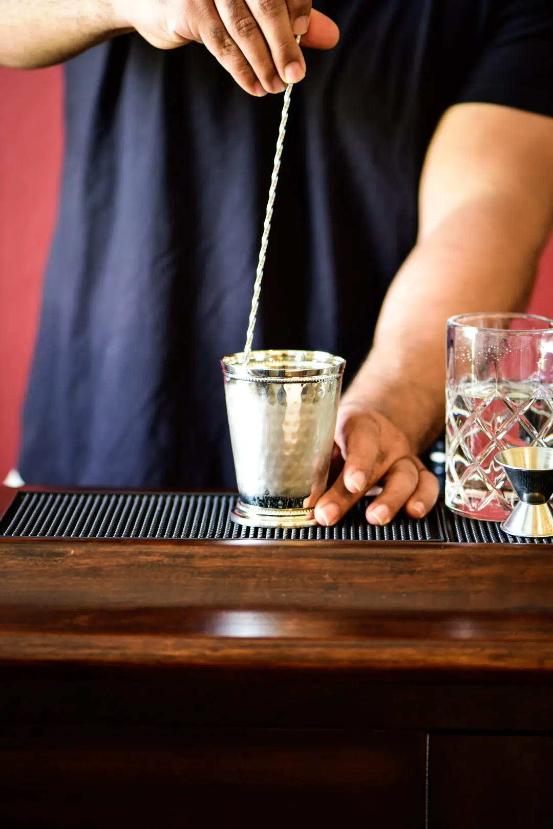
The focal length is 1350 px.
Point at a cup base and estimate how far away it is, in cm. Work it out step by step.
Position in the image: (271, 517)
Edge pixels: (230, 513), (316, 521)
Span in pixels = √((316 - 230)² + (521 - 513)²) = 86 px
Physical span ≈ 5.6 cm
Depth = focal length × physical span / span in pixels = 1350 × 5.6 / 86 = 87.9 cm
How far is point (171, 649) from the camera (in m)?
0.755
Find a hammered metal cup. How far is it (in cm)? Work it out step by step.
Position in the image: (281, 432)
Edge pixels: (276, 526), (286, 351)
Span in pixels = √((286 - 276)² + (526 - 351)²) = 175 px
Physical span ≈ 11.3 cm
Depth = focal length × physical span / span in pixels = 1350 × 11.3 / 175 = 87.2 cm
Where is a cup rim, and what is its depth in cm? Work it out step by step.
Position in the image: (282, 373)
Edge pixels: (222, 365), (345, 365)
Span in pixels = 345 - 222 = 123 px
Physical span ≈ 7.8 cm
Depth = focal length × physical span / span in pixels = 1350 × 7.8 / 123 = 85.6 cm
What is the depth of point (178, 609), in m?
0.788
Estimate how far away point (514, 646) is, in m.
0.750
